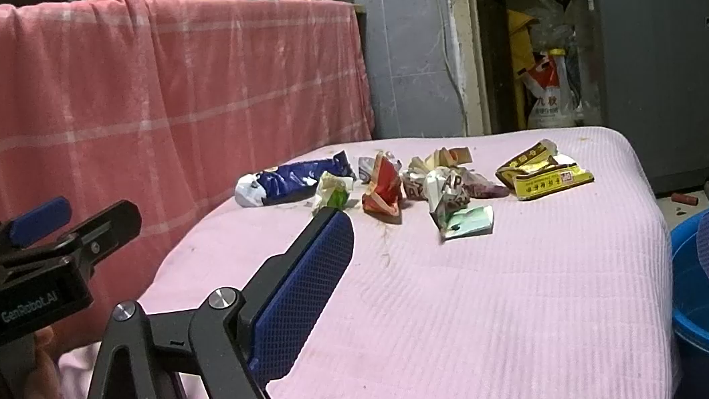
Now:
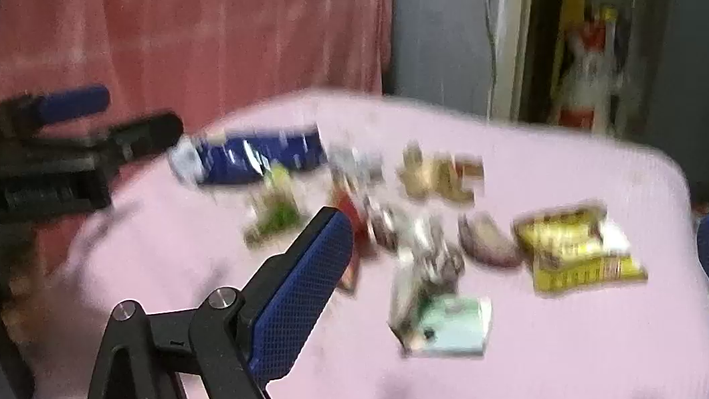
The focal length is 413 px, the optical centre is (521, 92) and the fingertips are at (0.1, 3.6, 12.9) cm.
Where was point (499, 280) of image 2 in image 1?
[494, 200]
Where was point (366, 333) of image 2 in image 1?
[415, 238]
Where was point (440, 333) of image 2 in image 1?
[462, 225]
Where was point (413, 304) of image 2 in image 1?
[442, 207]
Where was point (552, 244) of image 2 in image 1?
[522, 169]
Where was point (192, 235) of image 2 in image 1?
[271, 229]
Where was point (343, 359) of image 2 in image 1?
[403, 254]
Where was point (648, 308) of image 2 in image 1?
[598, 193]
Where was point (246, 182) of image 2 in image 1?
[302, 192]
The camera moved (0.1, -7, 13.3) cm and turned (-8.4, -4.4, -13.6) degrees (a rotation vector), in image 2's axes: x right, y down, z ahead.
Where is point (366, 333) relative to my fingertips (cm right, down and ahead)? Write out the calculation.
Match in image 1: (415, 238)
Lens distortion: too large to triangulate
Depth ≈ 16.3 cm
Right of the camera ≈ -7.4 cm
Down from the camera ≈ 11.6 cm
Offset = (right, down, depth) - fingertips = (-7.4, 11.6, 16.3) - (0.1, 3.6, 12.9) = (-7.5, 8.0, 3.4) cm
If I closed now, would that point be between the fingertips? no
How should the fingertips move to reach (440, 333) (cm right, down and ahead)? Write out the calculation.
Match in image 1: (462, 225)
Lens distortion: too large to triangulate
Depth ≈ 17.1 cm
Right of the camera ≈ -3.9 cm
Down from the camera ≈ 11.6 cm
Offset = (right, down, depth) - fingertips = (-3.9, 11.6, 17.1) - (0.1, 3.6, 12.9) = (-4.0, 8.0, 4.2) cm
If I closed now, would that point be between the fingertips? no
